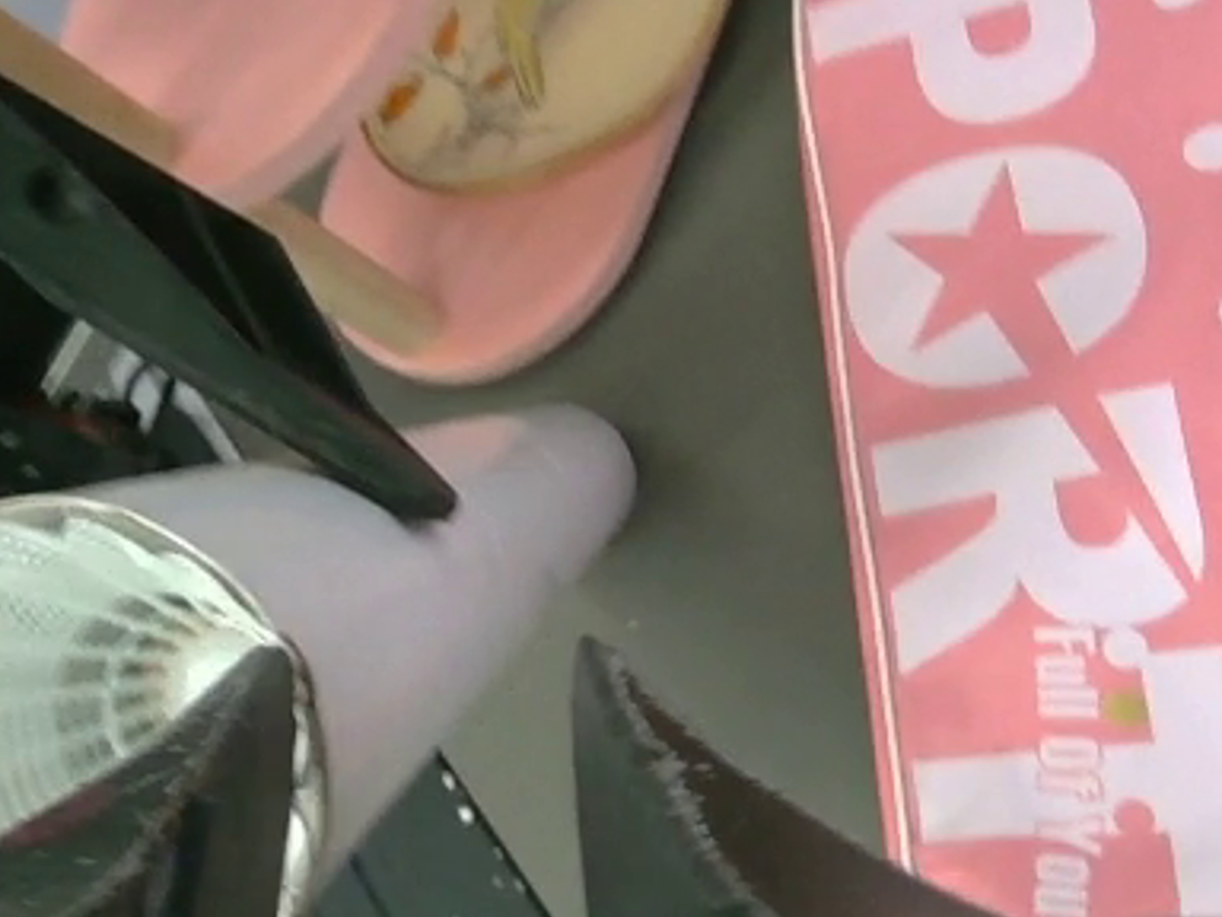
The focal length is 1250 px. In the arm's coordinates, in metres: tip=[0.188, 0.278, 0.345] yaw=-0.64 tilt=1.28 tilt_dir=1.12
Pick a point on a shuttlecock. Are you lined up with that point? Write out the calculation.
Shuttlecock: pixel (27, 663)
Spot straight below the gripper: (958, 854)
Gap right in the image ≈ -0.055 m
Gap up in the image ≈ 0.003 m
Image right, in the arm's axes = (cos(yaw), sin(yaw)) = (cos(-0.64), sin(-0.64)) = (0.802, -0.597)
Image up, in the arm's axes = (-sin(yaw), cos(yaw)) = (0.597, 0.802)
Move = gap right × image right + gap up × image up = -0.055 × (0.802, -0.597) + 0.003 × (0.597, 0.802) = (-0.042, 0.035) m
New position = tip + move = (0.188, 0.278) + (-0.042, 0.035) = (0.146, 0.313) m
Length of the move = √((-0.042)² + 0.035²) = 0.055 m
Lined up (within 0.02 m)? 0.055 ≥ 0.02, so no
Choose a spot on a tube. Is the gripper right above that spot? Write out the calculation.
Tube: pixel (440, 555)
Spot straight below the gripper: (958, 854)
Gap right in the image ≈ -0.030 m
Gap up in the image ≈ 0.032 m
Image right, in the arm's axes = (cos(yaw), sin(yaw)) = (cos(-0.64), sin(-0.64)) = (0.802, -0.597)
Image up, in the arm's axes = (-sin(yaw), cos(yaw)) = (0.597, 0.802)
Move = gap right × image right + gap up × image up = -0.030 × (0.802, -0.597) + 0.032 × (0.597, 0.802) = (-0.005, 0.044) m
New position = tip + move = (0.188, 0.278) + (-0.005, 0.044) = (0.183, 0.322) m
Length of the move = √((-0.005)² + 0.044²) = 0.044 m
Lined up (within 0.02 m)? 0.044 ≥ 0.02, so no
